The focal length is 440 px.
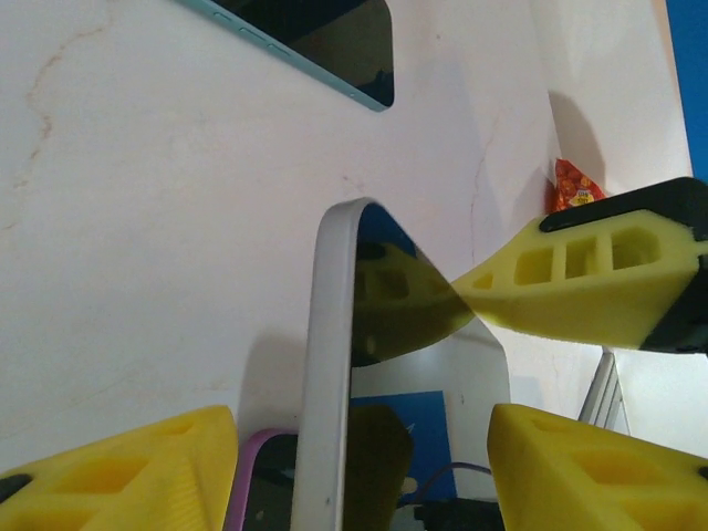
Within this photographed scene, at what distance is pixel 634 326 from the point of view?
128 millimetres

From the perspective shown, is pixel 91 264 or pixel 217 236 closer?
pixel 91 264

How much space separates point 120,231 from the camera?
13.7cm

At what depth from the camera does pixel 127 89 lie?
143mm

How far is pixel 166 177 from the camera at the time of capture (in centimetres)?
15.0

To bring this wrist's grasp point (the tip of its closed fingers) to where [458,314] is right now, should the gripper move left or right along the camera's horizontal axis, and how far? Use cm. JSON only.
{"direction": "right", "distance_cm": 3.0}

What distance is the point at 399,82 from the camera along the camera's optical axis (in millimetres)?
273

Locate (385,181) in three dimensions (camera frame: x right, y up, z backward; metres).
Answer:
(0.018, 0.047, -0.249)

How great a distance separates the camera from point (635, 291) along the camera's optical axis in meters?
0.109

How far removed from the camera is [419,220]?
10.69 inches

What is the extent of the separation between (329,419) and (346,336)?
1.2 centimetres

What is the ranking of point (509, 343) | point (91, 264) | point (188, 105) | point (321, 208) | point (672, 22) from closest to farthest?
point (91, 264) → point (188, 105) → point (321, 208) → point (509, 343) → point (672, 22)

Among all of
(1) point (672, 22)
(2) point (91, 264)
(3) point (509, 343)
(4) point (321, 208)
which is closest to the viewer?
(2) point (91, 264)

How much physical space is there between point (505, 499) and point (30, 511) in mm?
79

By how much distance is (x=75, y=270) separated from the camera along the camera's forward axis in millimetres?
126

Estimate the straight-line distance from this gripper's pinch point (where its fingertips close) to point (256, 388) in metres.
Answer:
0.085

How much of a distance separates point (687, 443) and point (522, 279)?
709 mm

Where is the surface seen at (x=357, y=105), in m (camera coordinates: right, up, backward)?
(0.002, 0.087, -0.237)

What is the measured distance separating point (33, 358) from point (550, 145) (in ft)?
1.746

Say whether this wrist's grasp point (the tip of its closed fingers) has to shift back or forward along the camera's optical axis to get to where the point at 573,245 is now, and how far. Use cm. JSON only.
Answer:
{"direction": "forward", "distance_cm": 2.3}

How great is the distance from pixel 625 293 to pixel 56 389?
15.4 centimetres

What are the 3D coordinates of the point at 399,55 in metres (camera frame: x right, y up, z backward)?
(0.029, 0.134, -0.277)

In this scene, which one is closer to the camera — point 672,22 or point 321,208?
point 321,208

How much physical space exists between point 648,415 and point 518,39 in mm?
566

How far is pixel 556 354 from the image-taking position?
17.68 inches

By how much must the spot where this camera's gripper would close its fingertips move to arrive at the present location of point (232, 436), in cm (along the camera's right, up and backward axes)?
(-2.8, -0.2, 0.0)
